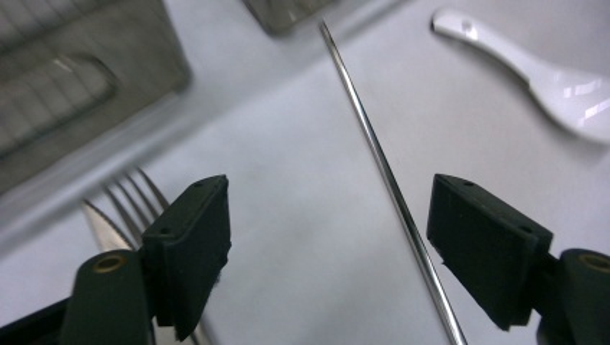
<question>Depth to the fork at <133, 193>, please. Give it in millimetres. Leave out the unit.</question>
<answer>158</answer>
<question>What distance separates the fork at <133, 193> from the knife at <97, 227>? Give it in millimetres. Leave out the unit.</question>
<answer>23</answer>
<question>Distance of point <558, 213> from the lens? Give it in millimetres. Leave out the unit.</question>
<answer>187</answer>
